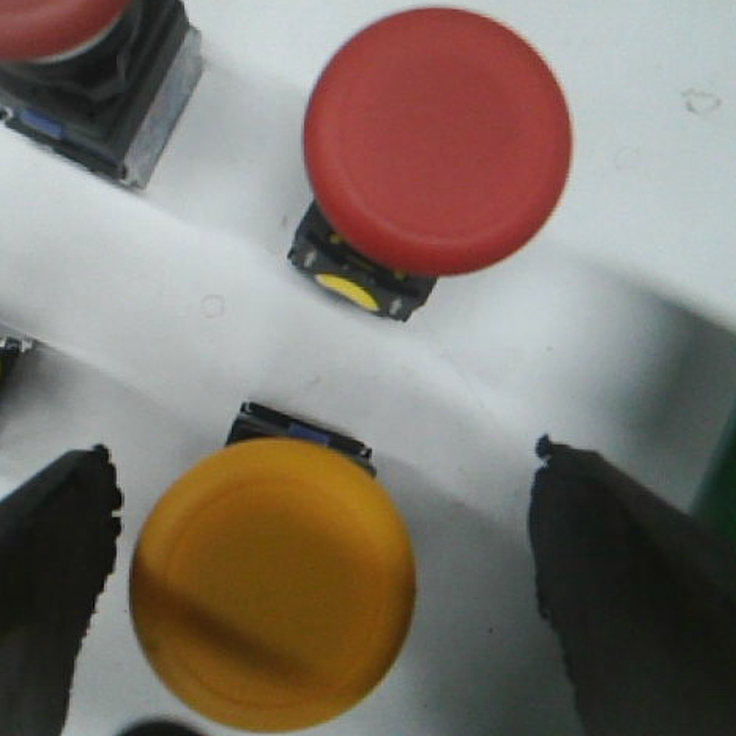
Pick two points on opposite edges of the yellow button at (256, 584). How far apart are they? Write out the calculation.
True size ≈ 3.8 cm
Endpoints: (131, 584), (413, 584)
Apparent size = 413 - 131 = 282 px
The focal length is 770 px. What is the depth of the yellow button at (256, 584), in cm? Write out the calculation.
Distance = focal length · true size / apparent size = 770 · 3.8 / 282 = 10.4 cm
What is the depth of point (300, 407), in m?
0.18
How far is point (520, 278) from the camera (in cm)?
18.4
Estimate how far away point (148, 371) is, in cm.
17.7
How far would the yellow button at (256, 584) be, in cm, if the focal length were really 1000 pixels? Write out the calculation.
Distance = focal length · true size / apparent size = 1000 · 3.8 / 282 = 13.5 cm
